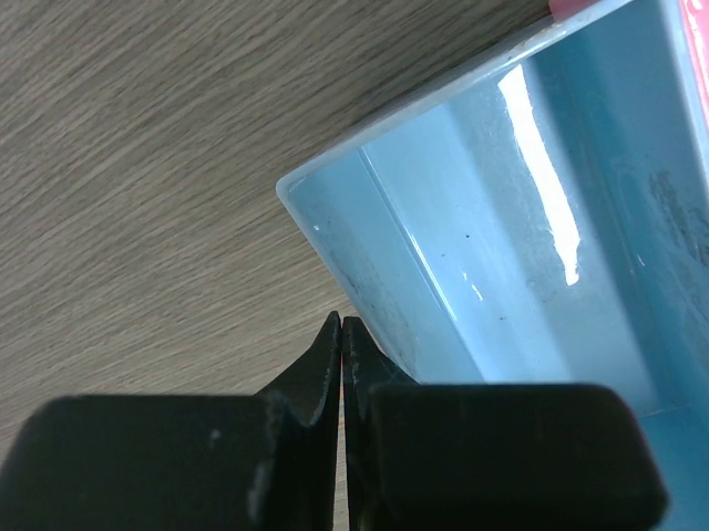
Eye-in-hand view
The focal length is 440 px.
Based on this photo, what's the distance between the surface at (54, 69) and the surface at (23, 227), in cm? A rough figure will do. 7 centimeters
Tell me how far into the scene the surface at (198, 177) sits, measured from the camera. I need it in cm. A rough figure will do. 17 centimeters
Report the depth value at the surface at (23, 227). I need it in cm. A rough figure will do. 18 centimeters
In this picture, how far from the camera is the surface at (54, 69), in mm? 154 millimeters
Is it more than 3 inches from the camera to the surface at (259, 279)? Yes
